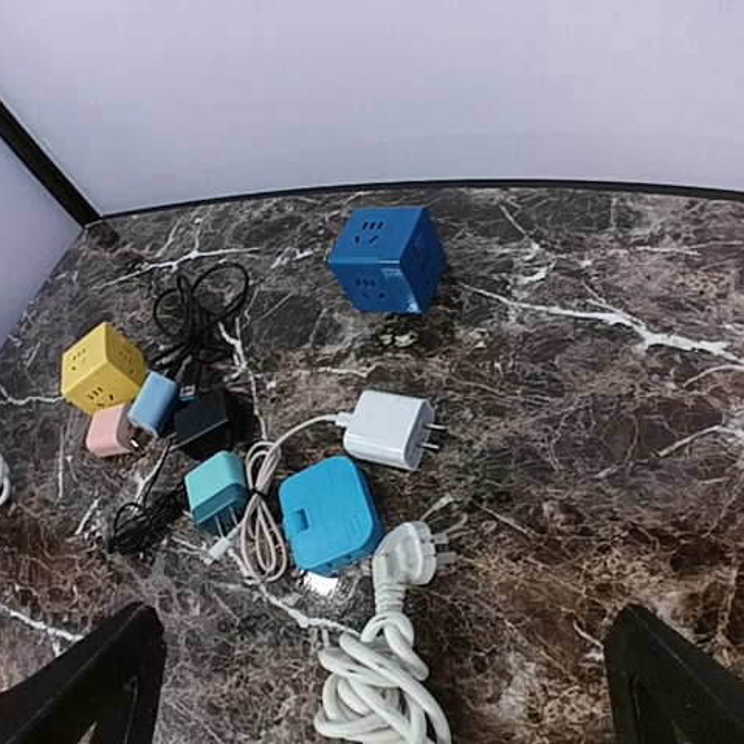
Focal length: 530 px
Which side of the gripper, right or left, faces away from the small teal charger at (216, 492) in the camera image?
Right.
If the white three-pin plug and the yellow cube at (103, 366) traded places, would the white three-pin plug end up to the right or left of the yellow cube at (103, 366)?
Left.
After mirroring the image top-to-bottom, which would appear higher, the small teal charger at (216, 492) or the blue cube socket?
The small teal charger.
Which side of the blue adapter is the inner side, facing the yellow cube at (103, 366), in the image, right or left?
Left.
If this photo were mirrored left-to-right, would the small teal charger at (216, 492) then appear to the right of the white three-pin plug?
Yes.
